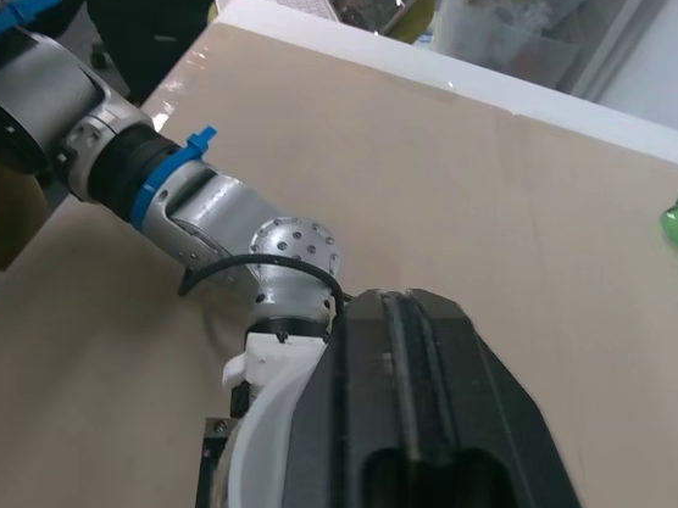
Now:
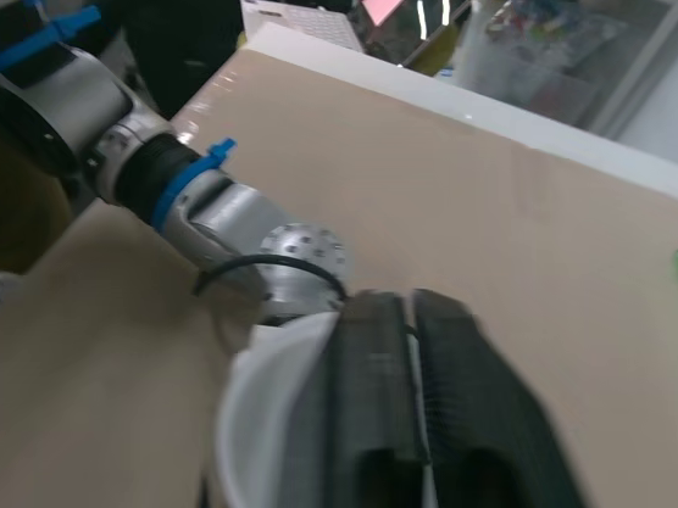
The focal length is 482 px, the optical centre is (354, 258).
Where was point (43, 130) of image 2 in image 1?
[5, 123]
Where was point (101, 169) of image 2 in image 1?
[73, 165]
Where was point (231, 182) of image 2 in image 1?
[213, 173]
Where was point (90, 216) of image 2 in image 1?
[66, 211]
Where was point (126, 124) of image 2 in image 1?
[97, 115]
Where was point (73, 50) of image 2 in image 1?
[33, 35]
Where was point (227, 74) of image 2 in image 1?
[200, 50]
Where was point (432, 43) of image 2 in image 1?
[409, 8]
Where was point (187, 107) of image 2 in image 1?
[160, 88]
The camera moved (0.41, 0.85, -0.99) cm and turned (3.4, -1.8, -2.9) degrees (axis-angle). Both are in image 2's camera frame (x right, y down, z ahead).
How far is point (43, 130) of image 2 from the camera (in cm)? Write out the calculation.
Match in image 1: (5, 123)
Lens distortion: small
Without the rotation = (5, 123) rotated by (-3.4, 1.8, 2.9) degrees = (39, 140)
Disparity in y = 140 - 130 = 10 px
Pixels from centre = 140 - 258 = -118 px
Depth = (focal length · move down - pixels from centre · move ahead) / disparity = (482 · 0.85 - (-118) · (-0.99)) / 10 = (409.7 - 116.82) / 10 = 292.88 / 10 = 29.3 cm
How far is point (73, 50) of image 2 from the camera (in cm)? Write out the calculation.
Match in image 1: (33, 35)
Lens distortion: small
Without the rotation = (33, 35) rotated by (-3.4, 1.8, 2.9) degrees = (73, 58)
Disparity in y = 58 - 50 = 8 px, too small to triangulate
Depth ≈ 30.4 cm
